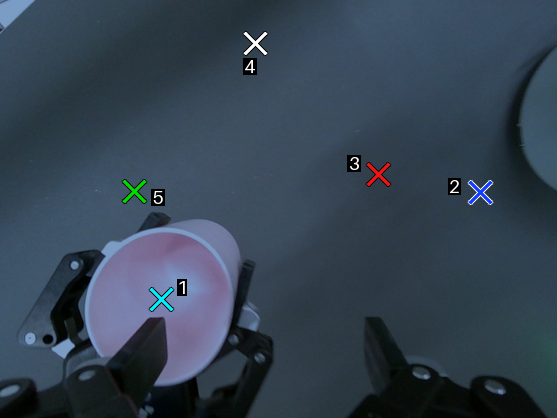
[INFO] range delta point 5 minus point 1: 29.2 cm
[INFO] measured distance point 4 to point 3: 25.6 cm
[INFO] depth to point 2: 50.9 cm
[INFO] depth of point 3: 50.5 cm
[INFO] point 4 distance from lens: 46.4 cm
